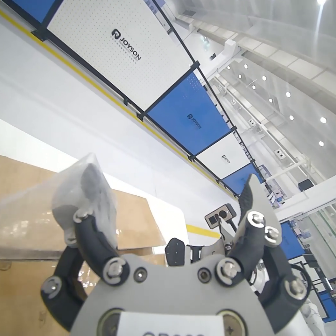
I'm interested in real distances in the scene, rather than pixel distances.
Q1. Measure the straight-line distance from the spot at (x=58, y=47) to the spot at (x=152, y=69). No need to be exact.
A1. I'd say 4 ft.

Q2. What is the distance between the camera and the spot at (x=58, y=47)? No need to be exact.
A2. About 6 ft.

Q3. From the camera, how far is the spot at (x=152, y=69)? No need to be exact.
A3. About 6 ft from the camera.

Q4. Give me the range from the camera to the spot at (x=313, y=60). No need to be exact.
A4. About 12 ft from the camera.

Q5. Please report the distance between the lens and the spot at (x=165, y=139). No need to be exact.
A5. 9 ft or so.

Q6. Estimate the distance between the camera and the spot at (x=313, y=220). No need to be exact.
A6. Close to 18 ft.

Q7. What is the Euclidean distance between the spot at (x=313, y=60) and the spot at (x=136, y=264)? No need to be exact.
A7. My estimate is 20 ft.

